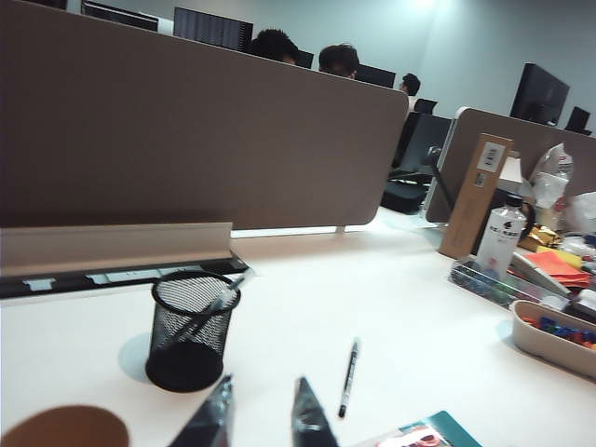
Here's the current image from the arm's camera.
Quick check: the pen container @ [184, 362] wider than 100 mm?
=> no
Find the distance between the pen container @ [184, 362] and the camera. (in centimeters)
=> approx. 42.9 cm
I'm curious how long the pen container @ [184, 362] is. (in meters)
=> approx. 0.125 m
